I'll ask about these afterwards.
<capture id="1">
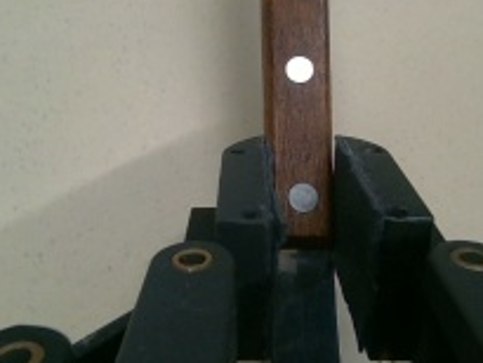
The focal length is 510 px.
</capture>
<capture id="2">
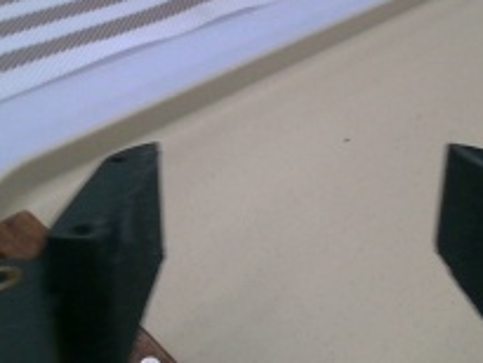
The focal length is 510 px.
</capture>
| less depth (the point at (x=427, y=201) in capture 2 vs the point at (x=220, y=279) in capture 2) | point at (x=220, y=279) in capture 2 |
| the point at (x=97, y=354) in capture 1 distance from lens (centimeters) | 6.8 |
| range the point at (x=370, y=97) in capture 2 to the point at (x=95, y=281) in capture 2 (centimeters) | 19.4 |
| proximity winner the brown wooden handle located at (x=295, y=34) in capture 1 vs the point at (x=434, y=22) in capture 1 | brown wooden handle located at (x=295, y=34) in capture 1 |
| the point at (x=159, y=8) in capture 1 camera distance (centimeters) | 13.4 |
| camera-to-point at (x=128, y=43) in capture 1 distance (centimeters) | 12.8 |
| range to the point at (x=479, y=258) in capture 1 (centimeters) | 7.4 |
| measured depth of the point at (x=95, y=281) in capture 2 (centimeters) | 7.1 |
